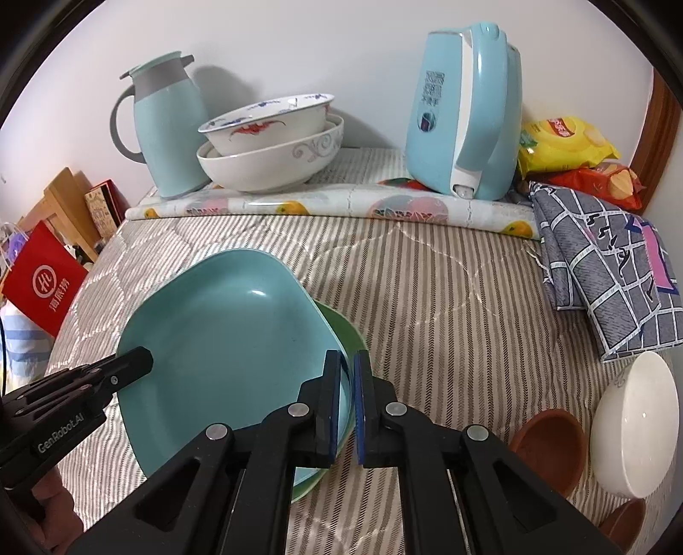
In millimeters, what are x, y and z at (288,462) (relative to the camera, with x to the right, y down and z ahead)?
(-14, 42, 53)

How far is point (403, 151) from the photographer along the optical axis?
0.37m

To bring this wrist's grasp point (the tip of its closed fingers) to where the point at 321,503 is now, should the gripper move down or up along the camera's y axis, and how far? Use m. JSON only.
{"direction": "down", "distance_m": 0.101}

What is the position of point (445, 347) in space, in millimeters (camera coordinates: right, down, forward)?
(74, 43, 187)

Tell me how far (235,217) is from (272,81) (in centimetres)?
24.1

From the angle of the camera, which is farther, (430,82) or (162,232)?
(162,232)

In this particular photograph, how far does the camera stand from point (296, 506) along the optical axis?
127mm

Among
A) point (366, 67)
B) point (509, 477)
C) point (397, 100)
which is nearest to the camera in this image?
point (509, 477)

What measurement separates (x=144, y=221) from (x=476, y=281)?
1.546ft

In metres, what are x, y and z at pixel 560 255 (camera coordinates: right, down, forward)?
(0.204, -0.034, 0.189)

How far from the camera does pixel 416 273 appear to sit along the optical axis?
0.23m

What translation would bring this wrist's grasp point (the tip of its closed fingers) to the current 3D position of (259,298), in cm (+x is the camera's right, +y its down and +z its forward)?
(-5.6, -3.2, 2.9)

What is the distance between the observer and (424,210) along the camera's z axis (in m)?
0.24

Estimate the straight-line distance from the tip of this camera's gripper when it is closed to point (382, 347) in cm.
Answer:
6.8

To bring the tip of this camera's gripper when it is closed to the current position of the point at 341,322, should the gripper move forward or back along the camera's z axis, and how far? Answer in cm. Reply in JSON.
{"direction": "forward", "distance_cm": 4.0}

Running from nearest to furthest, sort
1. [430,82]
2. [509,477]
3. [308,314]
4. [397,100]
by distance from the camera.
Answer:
[509,477]
[308,314]
[430,82]
[397,100]

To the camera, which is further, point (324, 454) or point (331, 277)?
point (331, 277)

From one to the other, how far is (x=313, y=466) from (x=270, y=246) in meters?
0.23

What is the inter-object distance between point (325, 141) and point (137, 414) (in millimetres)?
300

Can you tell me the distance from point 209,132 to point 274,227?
0.460 ft

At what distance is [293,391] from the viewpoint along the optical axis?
0.13 meters

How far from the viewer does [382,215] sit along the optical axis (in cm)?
25.9

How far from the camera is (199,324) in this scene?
0.498 ft

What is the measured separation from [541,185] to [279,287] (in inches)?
10.82

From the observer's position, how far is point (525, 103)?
260 millimetres

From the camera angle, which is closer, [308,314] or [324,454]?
[324,454]

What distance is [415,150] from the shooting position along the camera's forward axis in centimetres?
27.2
